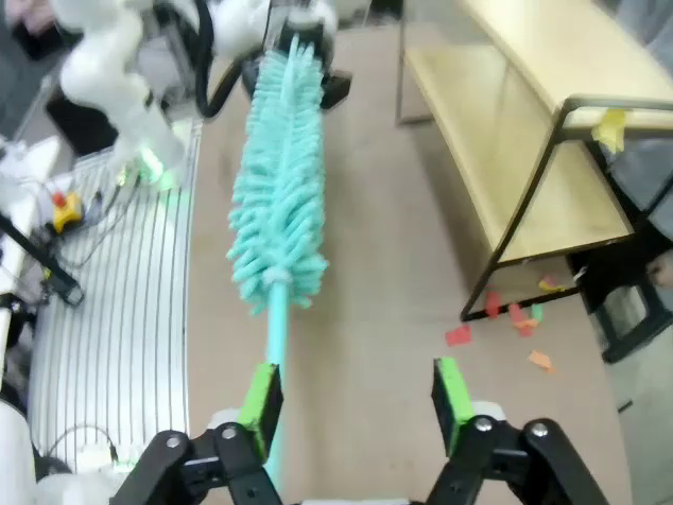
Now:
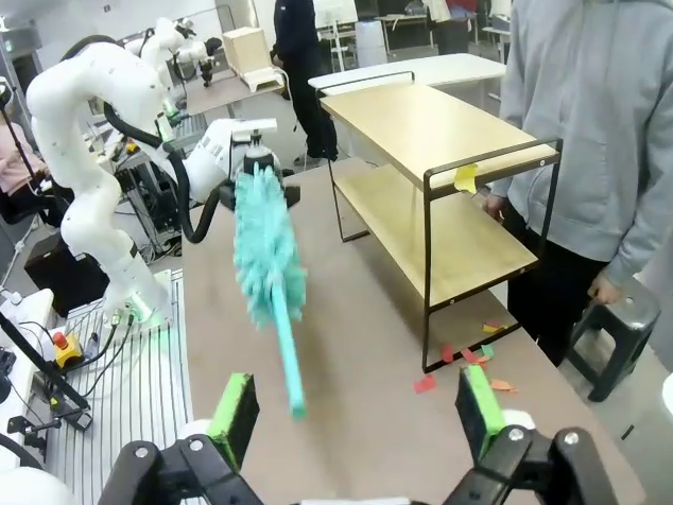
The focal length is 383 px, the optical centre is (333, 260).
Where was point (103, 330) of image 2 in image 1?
[109, 189]
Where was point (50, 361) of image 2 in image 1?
[47, 224]
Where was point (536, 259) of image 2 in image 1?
[628, 233]
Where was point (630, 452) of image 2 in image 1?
[627, 428]
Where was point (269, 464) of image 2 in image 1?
hidden
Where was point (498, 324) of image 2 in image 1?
[556, 283]
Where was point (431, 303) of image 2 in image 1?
[501, 259]
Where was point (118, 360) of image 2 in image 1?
[120, 225]
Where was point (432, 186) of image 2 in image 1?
[566, 124]
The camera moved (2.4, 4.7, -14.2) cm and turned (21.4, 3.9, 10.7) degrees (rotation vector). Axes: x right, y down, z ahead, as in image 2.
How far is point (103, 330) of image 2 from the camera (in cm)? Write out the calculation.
Match in image 1: (109, 189)
Lens distortion: too large to triangulate
Depth ~ 97.3 cm
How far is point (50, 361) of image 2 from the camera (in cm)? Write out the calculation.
Match in image 1: (47, 224)
Lens distortion: too large to triangulate
Depth ~ 86.4 cm
